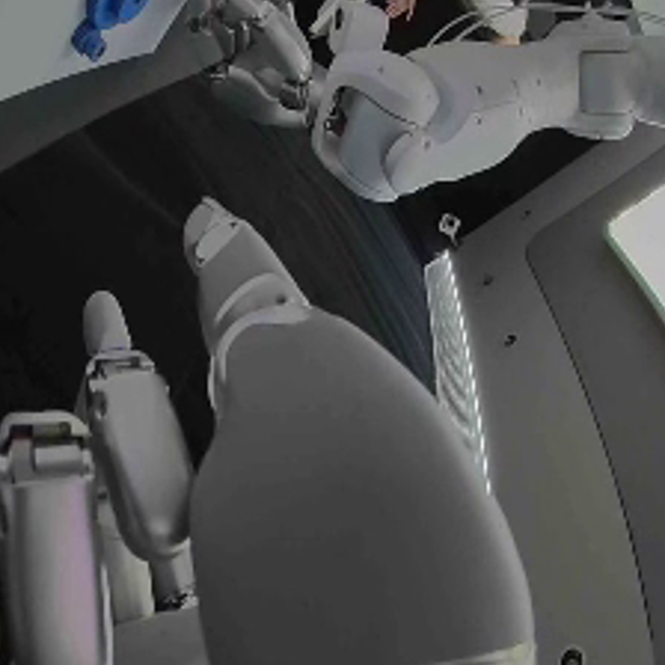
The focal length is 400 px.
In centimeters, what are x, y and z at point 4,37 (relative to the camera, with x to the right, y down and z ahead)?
(-16.6, -13.9, 14.6)

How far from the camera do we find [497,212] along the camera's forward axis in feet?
9.89

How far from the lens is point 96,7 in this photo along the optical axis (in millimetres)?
196

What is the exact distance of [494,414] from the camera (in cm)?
200.9

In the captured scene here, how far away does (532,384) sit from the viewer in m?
1.98

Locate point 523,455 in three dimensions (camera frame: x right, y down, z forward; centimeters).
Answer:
(90.8, 42.8, 177.1)

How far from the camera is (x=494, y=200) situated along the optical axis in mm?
2970

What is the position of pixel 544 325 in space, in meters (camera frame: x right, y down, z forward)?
(1.206, -0.049, 2.171)

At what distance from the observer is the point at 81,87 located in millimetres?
299

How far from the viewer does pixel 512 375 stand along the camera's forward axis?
209.2 centimetres

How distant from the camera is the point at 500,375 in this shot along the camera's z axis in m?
2.14

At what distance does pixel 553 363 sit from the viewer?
6.502ft
